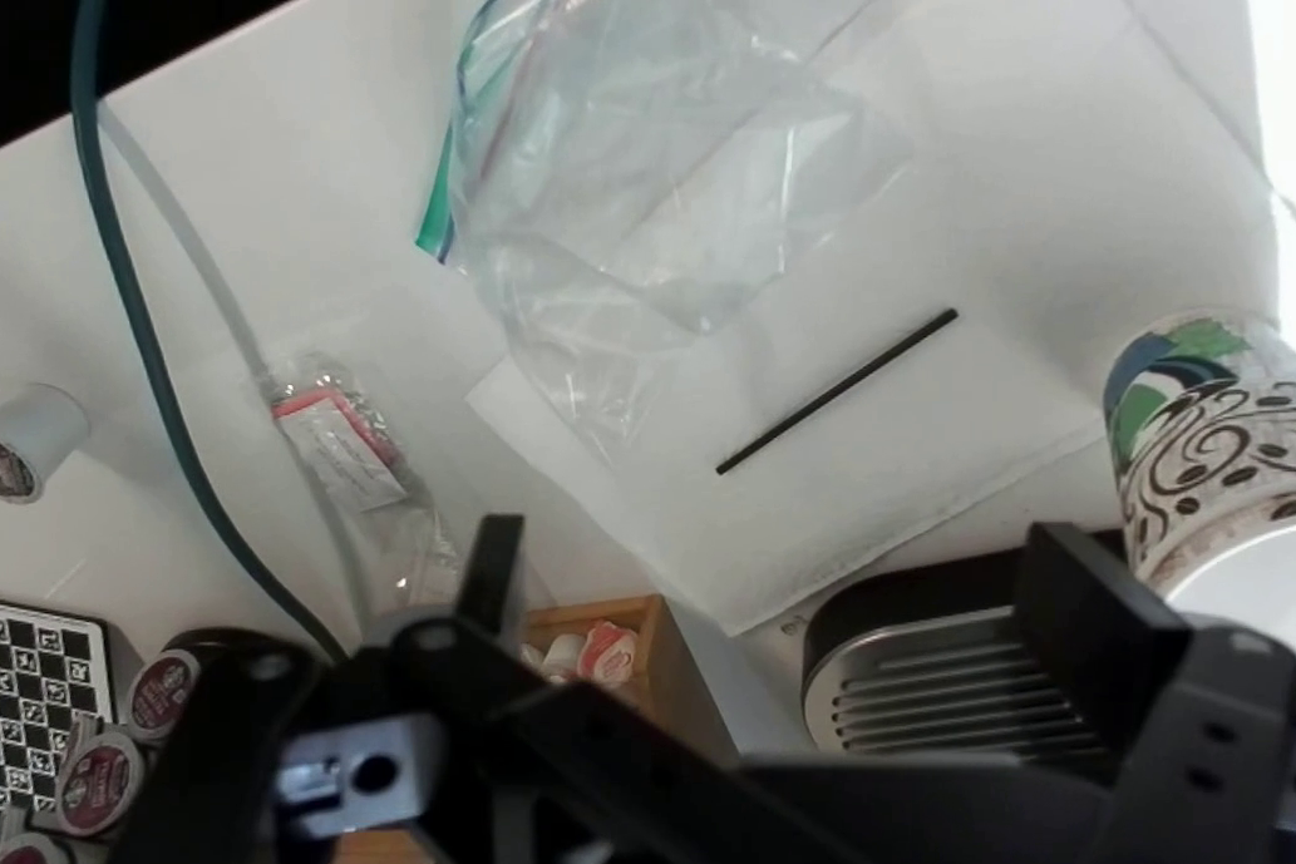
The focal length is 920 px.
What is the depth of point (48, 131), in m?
0.387
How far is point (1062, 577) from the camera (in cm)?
14.6
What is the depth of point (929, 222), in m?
0.326
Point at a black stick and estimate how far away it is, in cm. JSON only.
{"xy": [945, 317], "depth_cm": 34.6}
